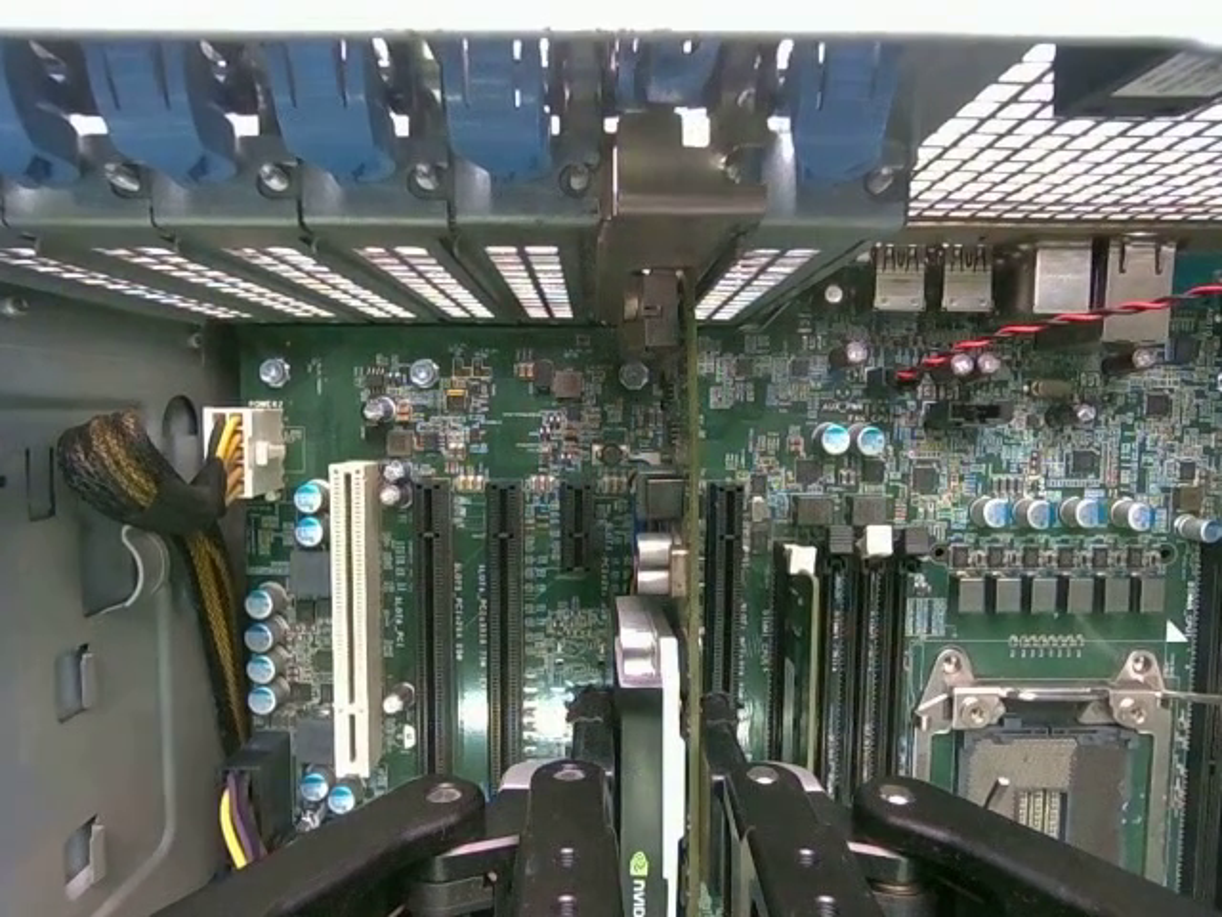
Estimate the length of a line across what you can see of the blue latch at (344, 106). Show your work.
Real size ≈ 1.2 cm
Edges: (278, 119), (381, 100)
Size in the image = √((381 - 278)² + (119 - 100)²) = 105 px
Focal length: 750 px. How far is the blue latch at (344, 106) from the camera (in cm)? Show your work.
Distance = focal length · real size / size in the image = 750 · 1.2 / 105 = 8.6 cm
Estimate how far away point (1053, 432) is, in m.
0.213
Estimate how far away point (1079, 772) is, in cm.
21.7
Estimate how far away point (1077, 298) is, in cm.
18.2
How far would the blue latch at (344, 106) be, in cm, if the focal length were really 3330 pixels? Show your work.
Distance = focal length · real size / size in the image = 3330 · 1.2 / 105 = 38.1 cm
